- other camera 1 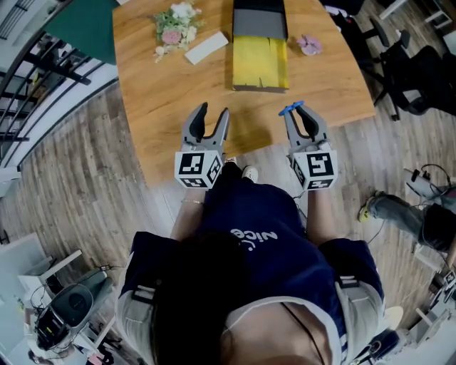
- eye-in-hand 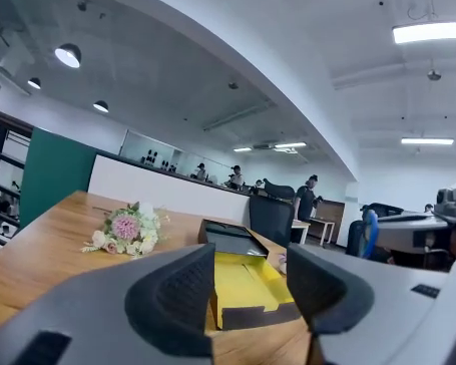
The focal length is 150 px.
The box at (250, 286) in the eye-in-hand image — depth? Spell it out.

one foot

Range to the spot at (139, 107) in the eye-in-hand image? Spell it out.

fourteen feet

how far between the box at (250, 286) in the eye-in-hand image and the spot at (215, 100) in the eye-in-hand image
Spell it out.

fourteen feet

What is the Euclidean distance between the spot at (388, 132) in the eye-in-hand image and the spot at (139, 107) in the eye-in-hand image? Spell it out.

twenty-four feet

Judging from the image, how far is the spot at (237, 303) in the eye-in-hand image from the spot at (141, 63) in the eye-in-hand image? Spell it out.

fifteen feet

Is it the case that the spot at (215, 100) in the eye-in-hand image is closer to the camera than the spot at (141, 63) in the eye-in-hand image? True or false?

false

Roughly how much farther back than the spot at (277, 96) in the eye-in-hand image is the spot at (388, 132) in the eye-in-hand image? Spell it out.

three feet

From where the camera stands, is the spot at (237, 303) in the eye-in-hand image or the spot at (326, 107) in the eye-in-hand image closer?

the spot at (237, 303) in the eye-in-hand image

